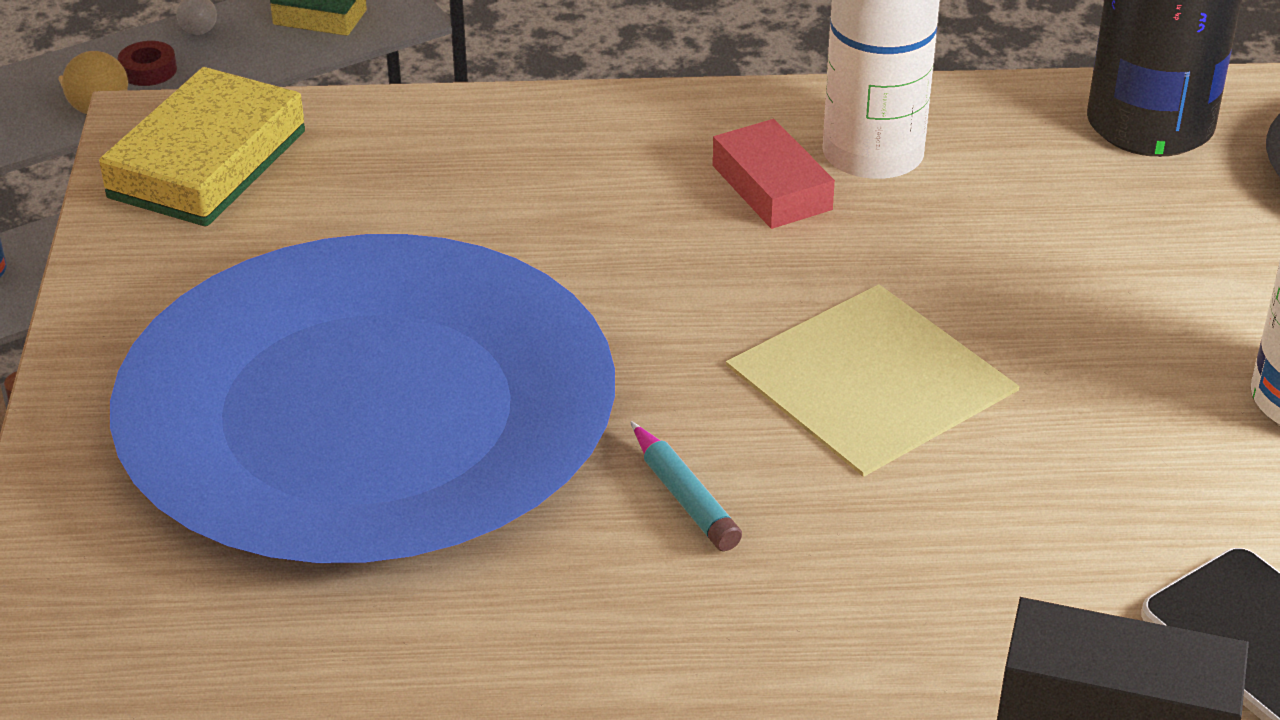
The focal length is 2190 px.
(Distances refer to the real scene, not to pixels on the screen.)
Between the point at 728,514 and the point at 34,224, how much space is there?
5.179 ft

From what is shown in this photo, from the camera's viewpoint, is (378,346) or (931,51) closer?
(378,346)

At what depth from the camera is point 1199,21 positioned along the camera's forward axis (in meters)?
1.228

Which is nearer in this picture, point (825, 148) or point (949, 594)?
point (949, 594)

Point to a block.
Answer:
(773, 173)

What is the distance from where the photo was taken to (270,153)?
1283 millimetres

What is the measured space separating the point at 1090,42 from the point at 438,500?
2.270 m

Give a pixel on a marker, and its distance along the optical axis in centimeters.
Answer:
(688,491), 105.5 centimeters

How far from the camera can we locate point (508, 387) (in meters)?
1.128

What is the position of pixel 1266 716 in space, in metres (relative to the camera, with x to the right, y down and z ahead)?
(0.274, 0.156, 0.957)

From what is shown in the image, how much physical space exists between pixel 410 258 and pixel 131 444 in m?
0.198

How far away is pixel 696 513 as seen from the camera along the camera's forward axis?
1047mm

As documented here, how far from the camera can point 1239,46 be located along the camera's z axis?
3.130 m

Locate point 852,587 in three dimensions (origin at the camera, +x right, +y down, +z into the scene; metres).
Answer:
(0.100, 0.107, 1.024)

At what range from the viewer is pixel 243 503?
1.053 m

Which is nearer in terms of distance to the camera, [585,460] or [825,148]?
[585,460]

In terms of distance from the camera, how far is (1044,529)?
1054mm

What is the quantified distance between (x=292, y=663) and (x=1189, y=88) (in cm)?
61.8

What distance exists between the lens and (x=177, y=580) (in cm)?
102.8
